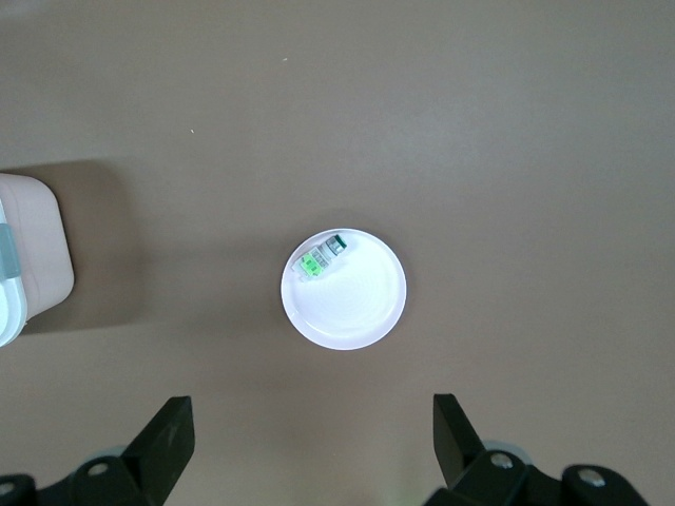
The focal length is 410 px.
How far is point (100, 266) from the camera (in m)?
0.629
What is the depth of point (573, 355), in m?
0.625
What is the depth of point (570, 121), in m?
0.566
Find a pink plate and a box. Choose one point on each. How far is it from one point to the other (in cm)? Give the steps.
Pink plate: pixel (359, 307), depth ≈ 62.1 cm
Box: pixel (25, 264), depth ≈ 51.5 cm
Offset across the image ≈ 43.5 cm
Depth offset = 62.1 - 51.5 = 10.6 cm
Straight-line distance = √(offset across the image² + depth offset²) = √(43.5² + 10.6²) = 44.8 cm
